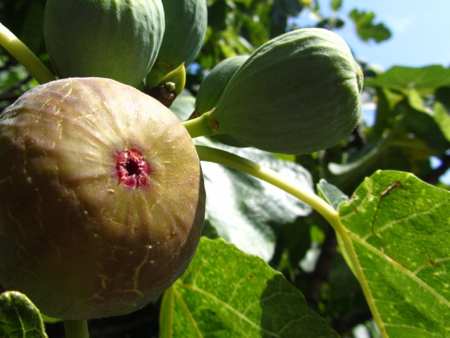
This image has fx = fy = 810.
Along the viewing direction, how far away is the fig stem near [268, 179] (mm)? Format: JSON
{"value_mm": 215}
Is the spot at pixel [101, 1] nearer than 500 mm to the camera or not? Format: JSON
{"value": true}
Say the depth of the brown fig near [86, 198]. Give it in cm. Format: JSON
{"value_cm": 15.8}
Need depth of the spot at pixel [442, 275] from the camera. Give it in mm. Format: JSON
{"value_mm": 215}
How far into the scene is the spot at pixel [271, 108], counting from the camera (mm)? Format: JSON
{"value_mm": 193}
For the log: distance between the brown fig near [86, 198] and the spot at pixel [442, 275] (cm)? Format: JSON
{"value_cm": 10.9}
